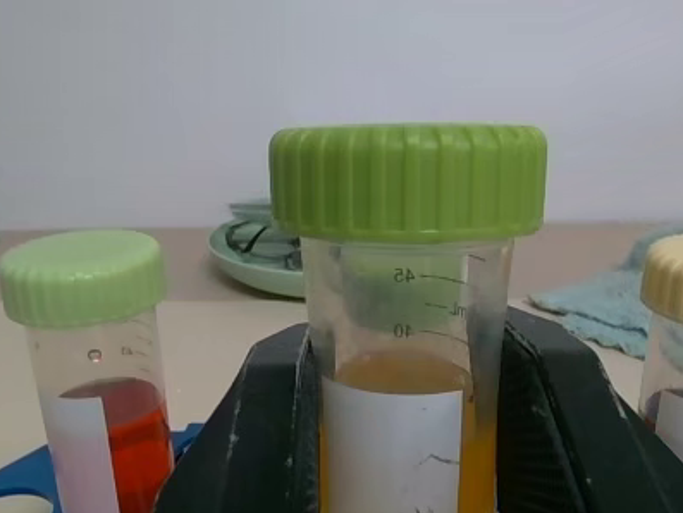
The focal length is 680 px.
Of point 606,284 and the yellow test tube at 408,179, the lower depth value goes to the yellow test tube at 408,179.
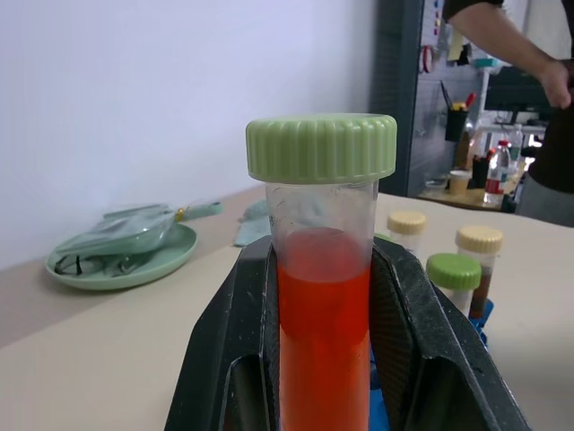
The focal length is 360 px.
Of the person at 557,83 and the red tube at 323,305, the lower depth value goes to the red tube.
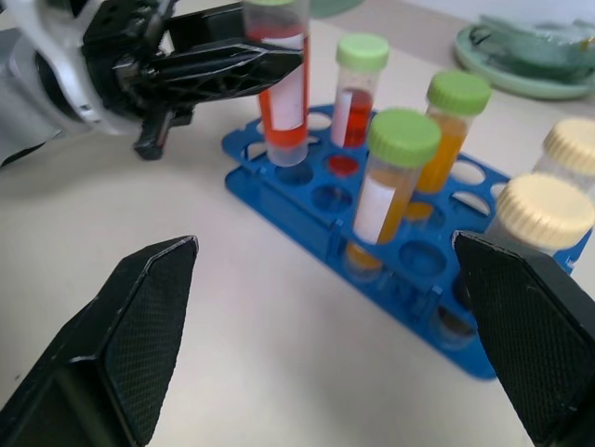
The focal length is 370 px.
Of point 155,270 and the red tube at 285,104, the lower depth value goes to point 155,270.
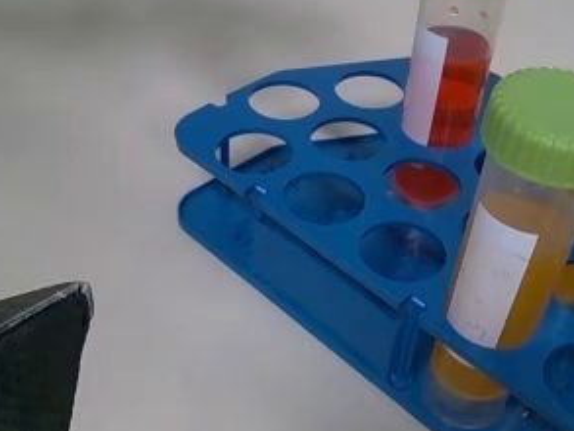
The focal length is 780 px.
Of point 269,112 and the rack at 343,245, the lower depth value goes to the rack at 343,245.
